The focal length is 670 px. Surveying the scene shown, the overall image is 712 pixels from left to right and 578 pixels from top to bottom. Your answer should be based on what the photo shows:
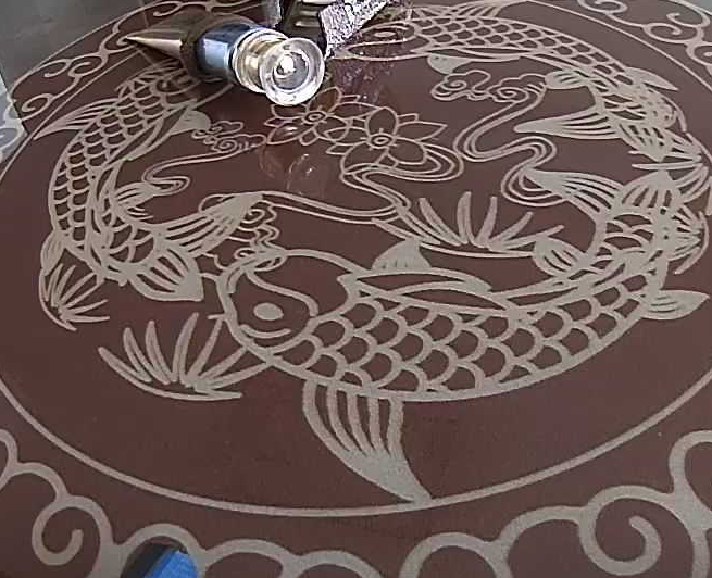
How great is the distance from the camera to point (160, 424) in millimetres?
141

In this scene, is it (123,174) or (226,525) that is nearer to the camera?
(226,525)

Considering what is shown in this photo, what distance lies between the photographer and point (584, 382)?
0.132 m

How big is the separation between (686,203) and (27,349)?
18.1 centimetres

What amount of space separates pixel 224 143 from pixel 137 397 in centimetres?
9.4

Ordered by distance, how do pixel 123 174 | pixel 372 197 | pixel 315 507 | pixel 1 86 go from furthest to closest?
pixel 1 86 > pixel 123 174 > pixel 372 197 > pixel 315 507

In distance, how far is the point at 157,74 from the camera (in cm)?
25.3

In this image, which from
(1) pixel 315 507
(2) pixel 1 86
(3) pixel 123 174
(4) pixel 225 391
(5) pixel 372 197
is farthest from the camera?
(2) pixel 1 86

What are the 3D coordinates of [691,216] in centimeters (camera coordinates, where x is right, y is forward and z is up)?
(8.8, 16.1, 2.1)

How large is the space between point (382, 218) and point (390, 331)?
38mm

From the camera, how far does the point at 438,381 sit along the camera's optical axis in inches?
5.42

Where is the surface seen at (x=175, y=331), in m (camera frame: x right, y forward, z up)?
(-0.044, 0.158, -0.010)

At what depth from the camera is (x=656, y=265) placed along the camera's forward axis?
15.1 centimetres

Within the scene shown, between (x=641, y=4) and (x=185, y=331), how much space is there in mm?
228

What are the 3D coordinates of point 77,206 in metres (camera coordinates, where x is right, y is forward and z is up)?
(-0.089, 0.200, 0.027)

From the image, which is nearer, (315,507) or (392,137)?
(315,507)

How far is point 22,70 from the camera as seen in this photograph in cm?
29.0

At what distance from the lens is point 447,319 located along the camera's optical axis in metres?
0.148

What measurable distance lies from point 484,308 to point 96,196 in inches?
5.10

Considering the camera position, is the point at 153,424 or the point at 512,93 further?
the point at 512,93

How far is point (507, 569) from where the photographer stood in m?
0.109

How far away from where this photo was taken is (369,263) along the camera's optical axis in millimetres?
163

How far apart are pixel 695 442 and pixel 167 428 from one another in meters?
0.111
